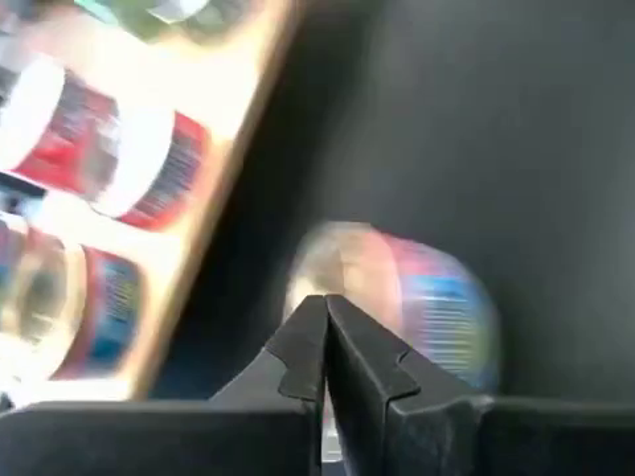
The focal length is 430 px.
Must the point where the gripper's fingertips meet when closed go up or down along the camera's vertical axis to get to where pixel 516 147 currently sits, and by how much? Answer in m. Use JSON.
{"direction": "up", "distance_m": 0.062}

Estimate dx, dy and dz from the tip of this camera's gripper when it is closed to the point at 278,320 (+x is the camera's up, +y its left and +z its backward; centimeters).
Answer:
(-2.9, 2.6, -14.1)

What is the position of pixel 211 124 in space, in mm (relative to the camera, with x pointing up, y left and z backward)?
(70, 67, -263)

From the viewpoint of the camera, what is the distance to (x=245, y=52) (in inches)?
10.41

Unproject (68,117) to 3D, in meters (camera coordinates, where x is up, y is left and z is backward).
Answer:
(0.079, 0.162, -0.267)

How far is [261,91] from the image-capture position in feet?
0.85

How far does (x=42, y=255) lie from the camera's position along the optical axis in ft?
0.84

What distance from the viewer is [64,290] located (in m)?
0.23

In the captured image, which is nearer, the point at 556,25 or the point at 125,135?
the point at 556,25

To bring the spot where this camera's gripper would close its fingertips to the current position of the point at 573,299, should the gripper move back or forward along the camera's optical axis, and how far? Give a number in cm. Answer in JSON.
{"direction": "forward", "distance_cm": 6.5}

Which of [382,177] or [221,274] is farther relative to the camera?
[221,274]

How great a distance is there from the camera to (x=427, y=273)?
167 millimetres

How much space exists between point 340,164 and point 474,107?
78 mm

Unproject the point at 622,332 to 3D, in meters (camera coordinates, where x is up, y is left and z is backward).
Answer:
(-0.035, -0.112, -0.164)

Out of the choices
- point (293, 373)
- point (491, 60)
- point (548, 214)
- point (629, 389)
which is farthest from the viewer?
point (491, 60)

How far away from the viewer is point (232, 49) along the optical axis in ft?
0.90

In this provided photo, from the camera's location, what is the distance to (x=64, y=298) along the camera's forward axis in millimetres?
230

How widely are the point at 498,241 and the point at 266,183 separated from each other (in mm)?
151

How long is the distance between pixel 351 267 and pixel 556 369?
9.0 cm

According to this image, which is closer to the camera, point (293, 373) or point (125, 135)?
point (293, 373)

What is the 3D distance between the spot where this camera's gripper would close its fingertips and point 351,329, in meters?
0.03

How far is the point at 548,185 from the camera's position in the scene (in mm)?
191

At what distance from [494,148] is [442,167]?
0.98 inches

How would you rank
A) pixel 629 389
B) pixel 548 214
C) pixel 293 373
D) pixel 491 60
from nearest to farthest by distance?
pixel 293 373, pixel 629 389, pixel 548 214, pixel 491 60

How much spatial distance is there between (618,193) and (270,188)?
0.18m

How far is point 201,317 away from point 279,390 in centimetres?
24.0

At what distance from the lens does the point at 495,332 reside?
0.19m
